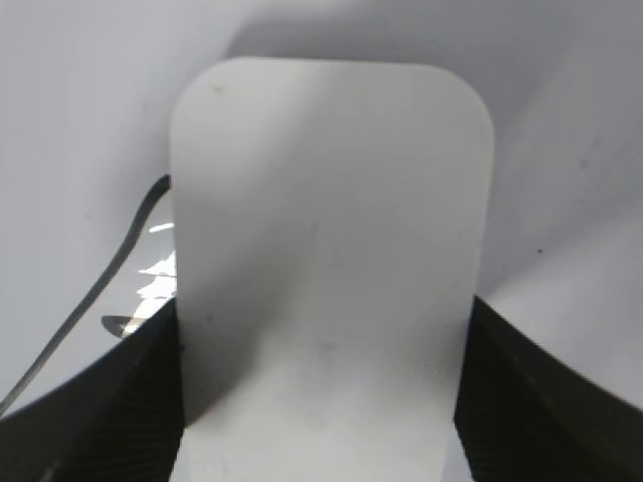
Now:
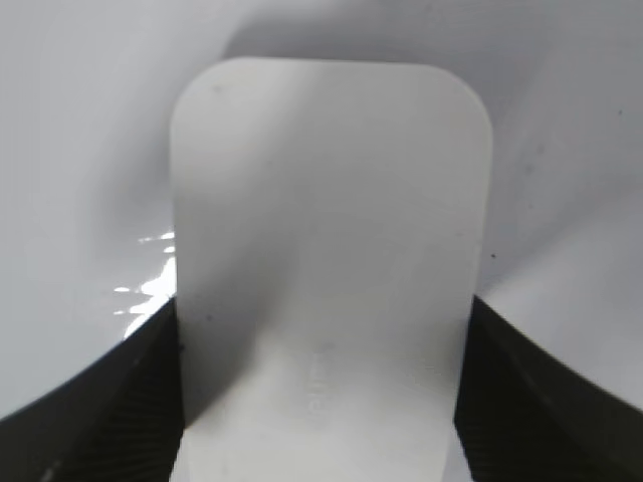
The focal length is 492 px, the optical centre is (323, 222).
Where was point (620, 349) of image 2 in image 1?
out of view
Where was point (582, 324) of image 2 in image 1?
out of view
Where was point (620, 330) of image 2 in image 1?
out of view
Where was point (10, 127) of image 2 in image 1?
[104, 109]
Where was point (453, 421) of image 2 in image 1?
on the gripper
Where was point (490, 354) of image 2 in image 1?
on the gripper
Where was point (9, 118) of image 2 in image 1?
[104, 101]
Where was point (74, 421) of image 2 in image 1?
on the gripper
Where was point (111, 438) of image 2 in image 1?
on the gripper
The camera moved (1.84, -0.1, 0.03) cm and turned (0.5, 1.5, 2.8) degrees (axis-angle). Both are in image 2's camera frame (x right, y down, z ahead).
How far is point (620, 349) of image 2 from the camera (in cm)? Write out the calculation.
Match in image 1: out of view, so can't triangulate
Depth ≈ 14.9 cm
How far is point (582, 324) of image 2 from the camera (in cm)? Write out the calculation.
Match in image 1: out of view, so can't triangulate
Depth ≈ 14.6 cm
